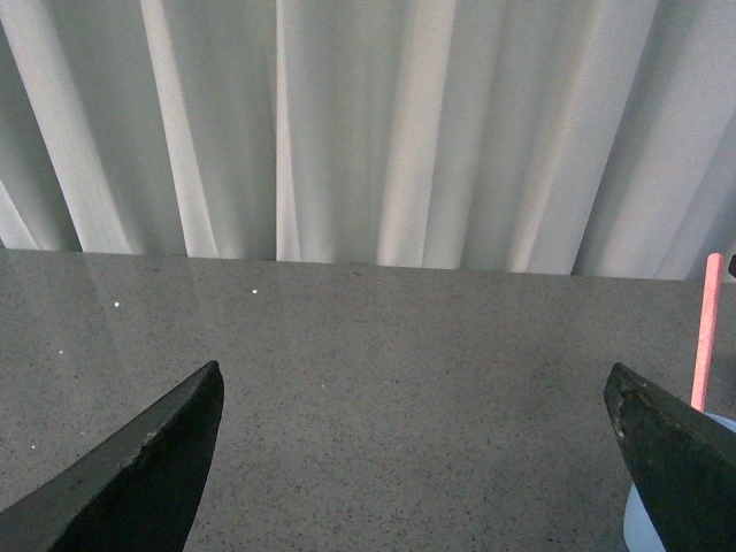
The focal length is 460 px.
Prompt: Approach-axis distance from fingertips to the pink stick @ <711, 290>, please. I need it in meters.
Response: 0.219

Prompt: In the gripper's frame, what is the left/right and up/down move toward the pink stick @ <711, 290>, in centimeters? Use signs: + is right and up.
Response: (25.3, -10.9)

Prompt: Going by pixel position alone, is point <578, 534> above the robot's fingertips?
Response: no

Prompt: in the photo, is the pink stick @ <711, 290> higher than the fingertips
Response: yes

